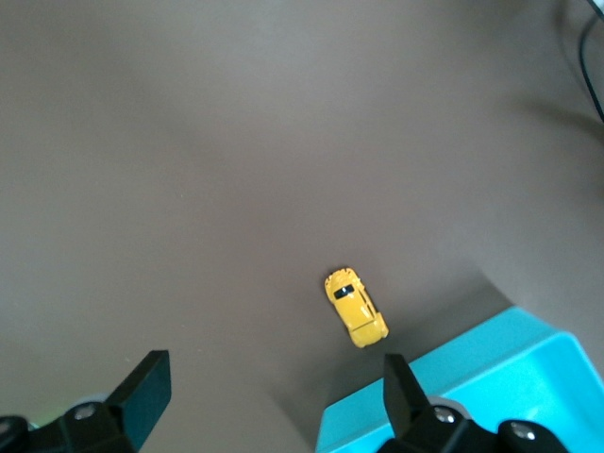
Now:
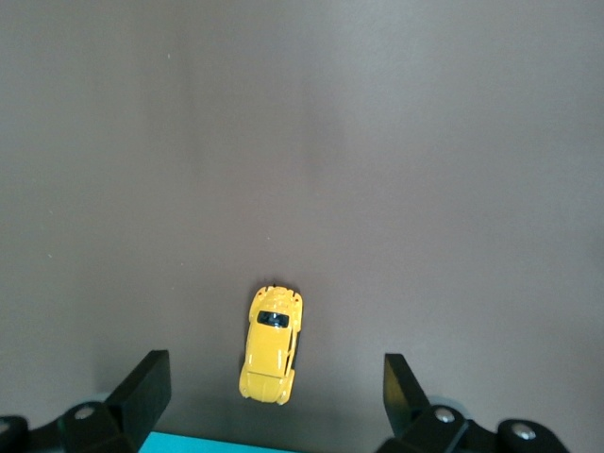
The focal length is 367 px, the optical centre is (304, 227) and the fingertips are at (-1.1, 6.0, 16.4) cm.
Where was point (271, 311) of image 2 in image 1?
[340, 288]
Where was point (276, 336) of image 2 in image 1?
[353, 299]
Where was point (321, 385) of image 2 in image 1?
[403, 308]
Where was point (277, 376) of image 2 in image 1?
[370, 320]
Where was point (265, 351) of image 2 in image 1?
[353, 312]
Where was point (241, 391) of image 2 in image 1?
[357, 345]
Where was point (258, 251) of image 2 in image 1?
[308, 261]
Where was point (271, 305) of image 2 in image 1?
[337, 285]
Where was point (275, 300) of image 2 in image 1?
[337, 281]
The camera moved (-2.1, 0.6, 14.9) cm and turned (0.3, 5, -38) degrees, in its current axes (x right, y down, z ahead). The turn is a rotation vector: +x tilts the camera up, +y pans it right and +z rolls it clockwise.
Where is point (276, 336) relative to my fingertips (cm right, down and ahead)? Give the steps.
Same point in image 1: (353, 299)
Lens distortion: small
With the camera's turn undone = (353, 299) rotated by (-0.3, -5, 38) degrees = (268, 305)
Parallax in y = 305 - 336 = -31 px
Pixels from centre = 305 - 227 = 78 px
Depth = (focal length * move down - pixels from centre * move ahead) / parallax = (367 * 0.6 - 78 * 14.9) / (-31) = (220.2 - 1162.2) / (-31) = -942 / (-31) = 30.4 cm
Right of the camera = (x - centre x) * depth / focal length = (276 - 304) * 30.4 / 367 = -2.3 cm
Down from the camera = (y - centre y) * depth / focal length = (336 - 227) * 30.4 / 367 = 9.0 cm
From the fingertips = (right, down, depth) - fingertips = (-2.3, 9.0, 30.4) - (-1.1, 6.0, 16.4) = (-1.2, 3.0, 14.0) cm
Between the fingers? no
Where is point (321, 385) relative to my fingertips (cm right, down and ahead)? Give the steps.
Same point in image 1: (403, 308)
Lens distortion: small
With the camera's turn undone = (403, 308) rotated by (-0.3, -5, 38) degrees = (302, 342)
Parallax in y = 342 - 385 = -43 px
Pixels from centre = 342 - 227 = 115 px
Depth = (focal length * move down - pixels from centre * move ahead) / parallax = (367 * 0.6 - 115 * 14.9) / (-43) = (220.2 - 1713.5) / (-43) = -1493.3 / (-43) = 34.7 cm
Right of the camera = (x - centre x) * depth / focal length = (321 - 304) * 34.7 / 367 = 1.6 cm
Down from the camera = (y - centre y) * depth / focal length = (385 - 227) * 34.7 / 367 = 14.9 cm
From the fingertips = (right, down, depth) - fingertips = (1.6, 14.9, 34.7) - (-1.1, 6.0, 16.4) = (2.7, 8.9, 18.3) cm
Between the fingers? no
